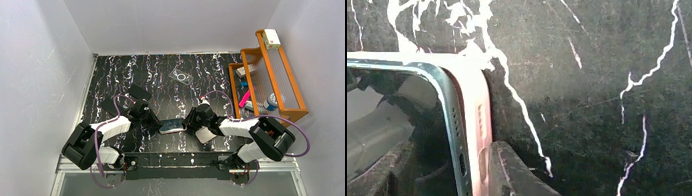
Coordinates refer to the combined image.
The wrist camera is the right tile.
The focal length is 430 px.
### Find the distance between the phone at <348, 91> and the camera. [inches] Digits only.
7

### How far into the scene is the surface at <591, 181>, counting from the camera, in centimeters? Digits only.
14

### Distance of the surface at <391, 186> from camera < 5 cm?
No.

